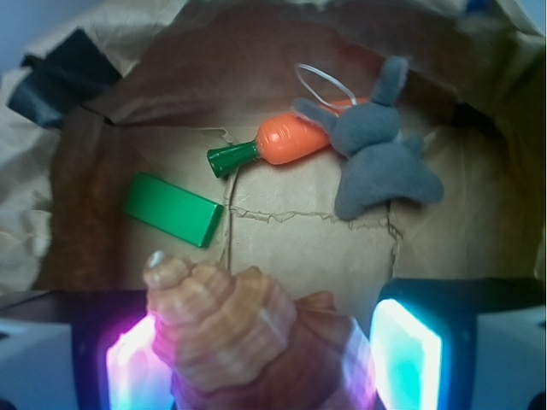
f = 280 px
depth check: the spot at pixel x=490, y=105 vs the spot at pixel x=155, y=96, which is farther
Answer:
The spot at pixel x=155, y=96 is the more distant one.
please estimate depth for the spot at pixel x=305, y=42
(in centimetres) No need to be exact.
Answer:
16 cm from the camera.
When you look at this photo, can you tell me which of the two, the spot at pixel x=429, y=105 or the spot at pixel x=140, y=54, is positioned farther away from the camera that took it?
Answer:
The spot at pixel x=429, y=105 is deeper.
